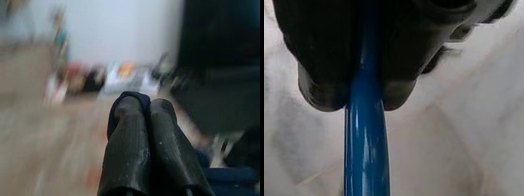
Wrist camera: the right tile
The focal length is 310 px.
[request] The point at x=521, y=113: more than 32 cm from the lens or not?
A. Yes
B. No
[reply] A. Yes
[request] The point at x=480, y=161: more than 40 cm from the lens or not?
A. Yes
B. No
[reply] A. Yes
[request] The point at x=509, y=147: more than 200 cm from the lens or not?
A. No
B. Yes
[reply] A. No
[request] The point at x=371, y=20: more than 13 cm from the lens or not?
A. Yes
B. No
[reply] B. No
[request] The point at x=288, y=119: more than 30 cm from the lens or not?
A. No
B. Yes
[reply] B. Yes
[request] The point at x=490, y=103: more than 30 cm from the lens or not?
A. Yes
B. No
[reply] A. Yes
